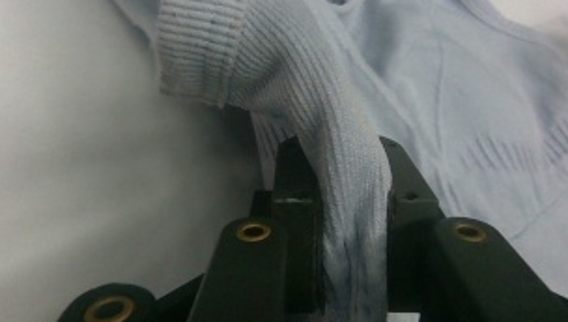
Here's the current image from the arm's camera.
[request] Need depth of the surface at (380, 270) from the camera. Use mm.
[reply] 81
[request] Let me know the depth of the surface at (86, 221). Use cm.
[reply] 14.2
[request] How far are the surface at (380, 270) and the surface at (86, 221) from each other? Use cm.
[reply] 10.7
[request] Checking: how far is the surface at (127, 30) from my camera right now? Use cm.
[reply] 17.9
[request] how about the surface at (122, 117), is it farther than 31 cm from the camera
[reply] No.
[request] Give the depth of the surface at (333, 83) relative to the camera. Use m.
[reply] 0.087
